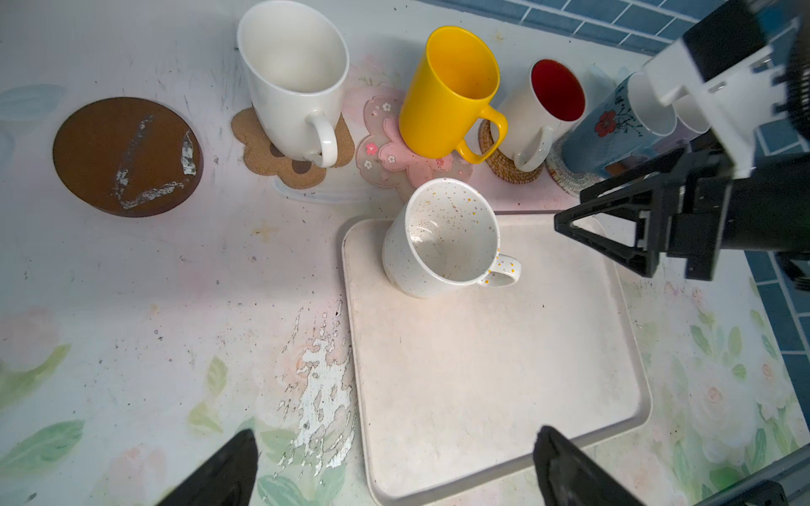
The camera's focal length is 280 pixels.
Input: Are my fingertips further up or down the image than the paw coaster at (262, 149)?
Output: down
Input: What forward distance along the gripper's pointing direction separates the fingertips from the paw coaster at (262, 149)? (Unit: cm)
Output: 25.4
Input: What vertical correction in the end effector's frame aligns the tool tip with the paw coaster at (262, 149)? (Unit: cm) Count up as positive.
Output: 5.8
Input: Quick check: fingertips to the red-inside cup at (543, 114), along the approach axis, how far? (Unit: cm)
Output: 29.7
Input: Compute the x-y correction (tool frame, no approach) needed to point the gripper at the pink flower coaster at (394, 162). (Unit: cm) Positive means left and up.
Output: (0.3, 4.0)
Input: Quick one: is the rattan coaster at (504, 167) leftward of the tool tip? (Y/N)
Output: N
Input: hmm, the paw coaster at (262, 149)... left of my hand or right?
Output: left
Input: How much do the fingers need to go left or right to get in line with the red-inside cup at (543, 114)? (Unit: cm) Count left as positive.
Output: -16.6
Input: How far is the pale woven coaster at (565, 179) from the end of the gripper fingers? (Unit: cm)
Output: 44.6
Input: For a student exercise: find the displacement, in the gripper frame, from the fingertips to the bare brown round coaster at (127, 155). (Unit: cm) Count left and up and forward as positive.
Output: (24.3, 5.8, 20.9)
